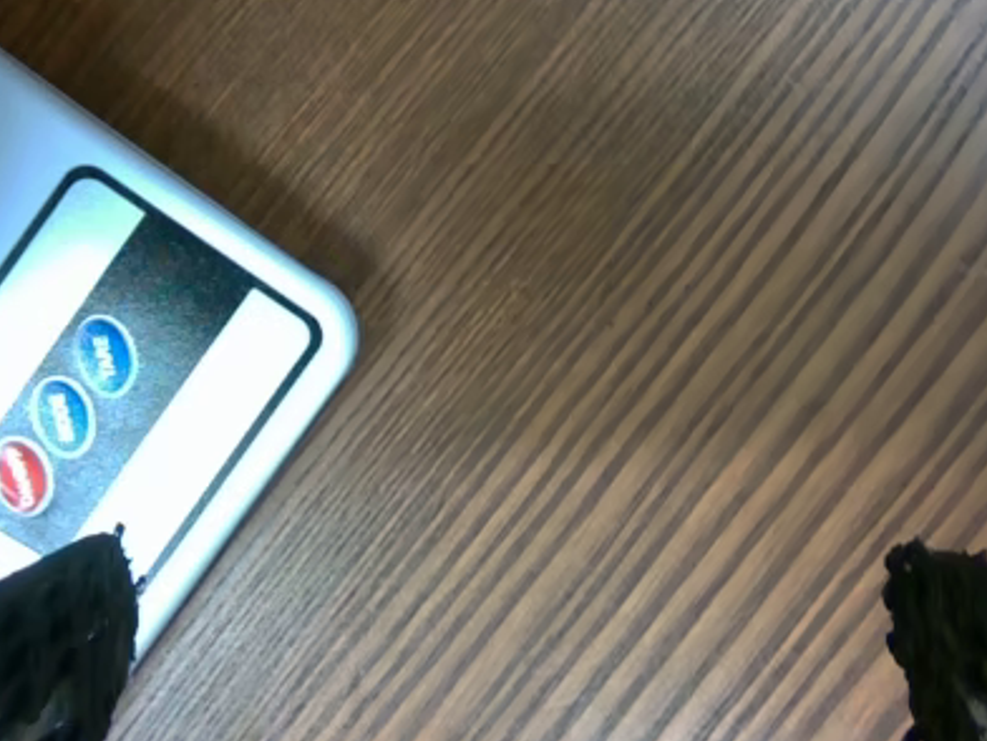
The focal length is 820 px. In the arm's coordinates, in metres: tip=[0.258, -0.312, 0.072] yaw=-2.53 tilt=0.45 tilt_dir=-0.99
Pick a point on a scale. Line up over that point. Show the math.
Scale: at (36, 356)
Spot straight below the gripper: (524, 451)
Error right in the image ≈ -0.091 m
Error up in the image ≈ 0.021 m
Image right, in the arm's axes = (cos(yaw), sin(yaw)) = (cos(-2.53), sin(-2.53)) = (-0.819, -0.574)
Image up, in the arm's axes = (-sin(yaw), cos(yaw)) = (0.574, -0.819)
Move = error right × image right + error up × image up = -0.091 × (-0.819, -0.574) + 0.021 × (0.574, -0.819) = (0.087, 0.035) m
Goal = tip + move = (0.258, -0.312) + (0.087, 0.035) = (0.345, -0.277) m
Distance to move = √(0.087² + 0.035²) = 0.094 m
Lined up already (within 0.02 m)? 0.094 ≥ 0.02, so no
